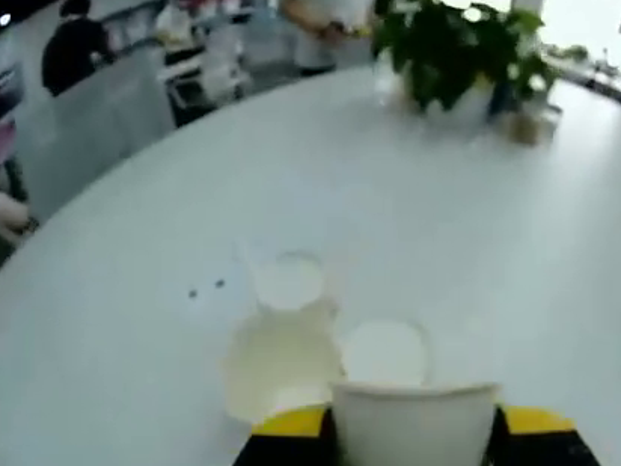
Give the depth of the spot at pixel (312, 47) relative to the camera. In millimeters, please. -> About 1193mm.
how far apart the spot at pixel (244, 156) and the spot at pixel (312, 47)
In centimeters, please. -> Just about 87.7cm.
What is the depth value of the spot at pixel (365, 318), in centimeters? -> Somewhere near 28.0cm.
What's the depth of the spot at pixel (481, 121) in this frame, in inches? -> About 23.5in.
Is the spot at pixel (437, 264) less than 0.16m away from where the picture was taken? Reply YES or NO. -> NO.
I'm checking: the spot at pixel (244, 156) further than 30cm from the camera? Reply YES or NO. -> YES.
